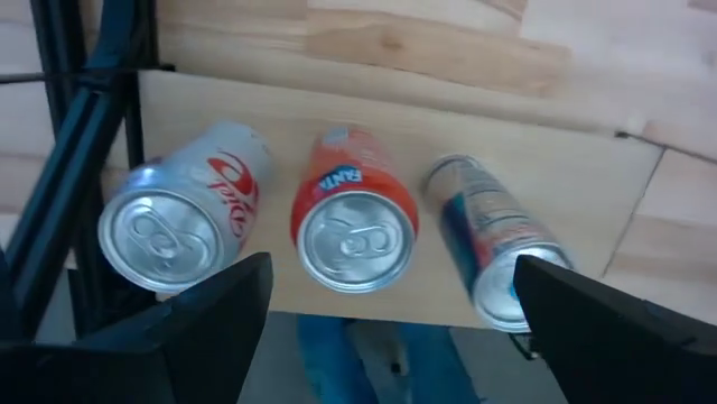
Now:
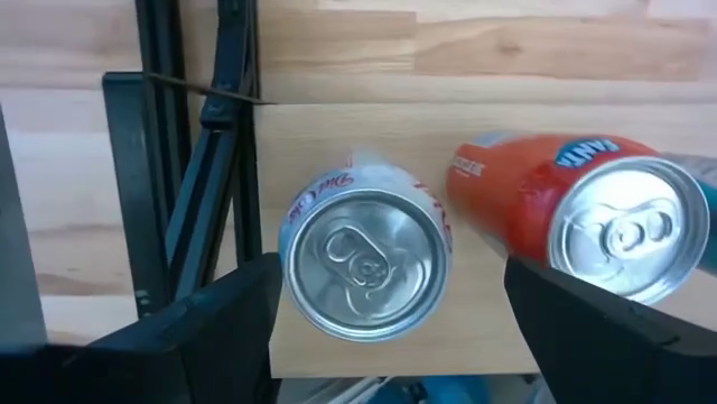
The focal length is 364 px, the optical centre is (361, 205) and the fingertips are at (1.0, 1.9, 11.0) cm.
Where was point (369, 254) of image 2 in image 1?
[164, 234]
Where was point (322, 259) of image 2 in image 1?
[130, 232]
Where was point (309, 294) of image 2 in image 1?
[122, 252]
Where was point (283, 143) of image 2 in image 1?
[167, 106]
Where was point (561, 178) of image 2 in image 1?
[315, 197]
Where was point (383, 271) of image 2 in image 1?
[174, 247]
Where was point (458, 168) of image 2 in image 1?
[310, 155]
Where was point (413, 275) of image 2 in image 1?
[199, 253]
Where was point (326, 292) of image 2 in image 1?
[133, 254]
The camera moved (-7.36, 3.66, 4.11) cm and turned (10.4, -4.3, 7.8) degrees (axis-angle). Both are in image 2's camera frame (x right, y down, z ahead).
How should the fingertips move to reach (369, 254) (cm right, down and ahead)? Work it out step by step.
Match in image 1: (164, 234)
Lens distortion: small
Corrected for the turn = (164, 234) rotated by (-10.4, 4.3, -7.8) degrees = (202, 325)
Parallax in x = 202 - 369 = -167 px
Pixels from centre = 202 - 361 = -159 px
Depth = (focal length · move right - pixels from centre · move ahead) / parallax = (364 · (-7.36) - (-159) · 4.11) / (-167) = (-2679.04 - (-653.49)) / (-167) = -2025.55 / (-167) = 12.1 cm
Right of the camera = (x - centre x) · depth / focal length = (369 - 361) · 12.1 / 364 = 0.3 cm
Down from the camera = (y - centre y) · depth / focal length = (254 - 205) · 12.1 / 364 = 1.6 cm
From the fingertips = (right, down, depth) - fingertips = (0.3, 1.6, 12.1) - (1.0, 1.9, 11.0) = (-0.7, -0.3, 1.1) cm
Between the fingers? maybe
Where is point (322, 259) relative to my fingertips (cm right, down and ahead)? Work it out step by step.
Match in image 1: (130, 232)
Lens distortion: small
Corrected for the turn = (130, 232) rotated by (-10.4, 4.3, -7.8) degrees = (169, 327)
Parallax in x = 169 - 322 = -153 px
Pixels from centre = 169 - 361 = -192 px
Depth = (focal length · move right - pixels from centre · move ahead) / parallax = (364 · (-7.36) - (-192) · 4.11) / (-153) = (-2679.04 - (-789.12)) / (-153) = -1889.92 / (-153) = 12.4 cm
Right of the camera = (x - centre x) · depth / focal length = (322 - 361) · 12.4 / 364 = -1.3 cm
Down from the camera = (y - centre y) · depth / focal length = (259 - 205) · 12.4 / 364 = 1.8 cm
From the fingertips = (right, down, depth) - fingertips = (-1.3, 1.8, 12.4) - (1.0, 1.9, 11.0) = (-2.3, -0.1, 1.4) cm
Between the fingers? maybe
